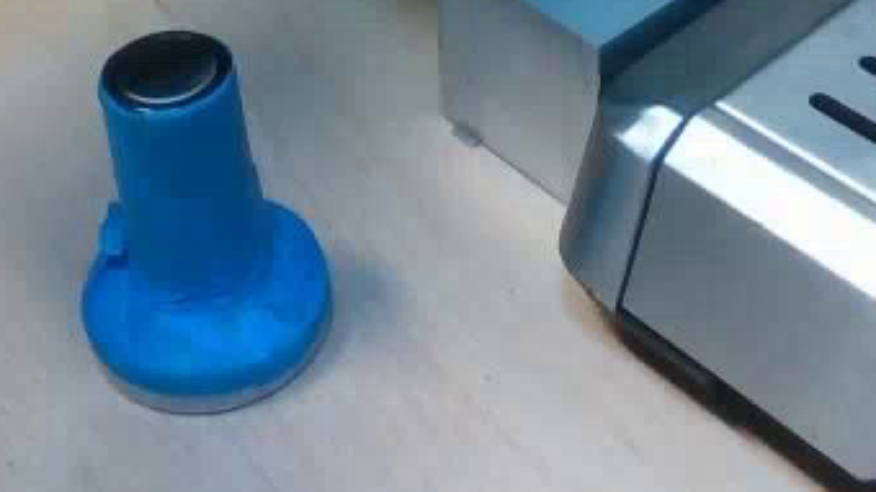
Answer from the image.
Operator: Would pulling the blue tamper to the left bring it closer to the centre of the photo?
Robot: No.
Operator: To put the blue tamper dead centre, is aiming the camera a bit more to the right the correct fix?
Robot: No.
